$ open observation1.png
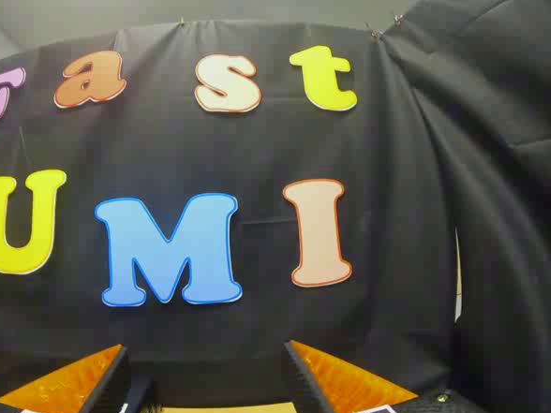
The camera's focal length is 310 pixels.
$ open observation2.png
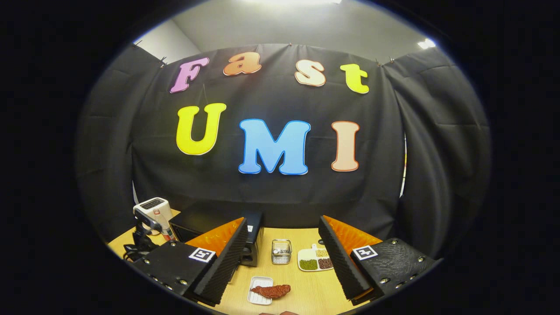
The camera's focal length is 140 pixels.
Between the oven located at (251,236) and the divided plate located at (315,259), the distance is 29 centimeters.
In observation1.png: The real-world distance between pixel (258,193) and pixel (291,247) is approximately 17 centimeters.
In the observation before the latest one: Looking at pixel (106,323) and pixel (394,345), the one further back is pixel (394,345).
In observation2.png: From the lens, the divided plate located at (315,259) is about 41 centimeters away.
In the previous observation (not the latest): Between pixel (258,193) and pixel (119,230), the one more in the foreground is pixel (119,230).
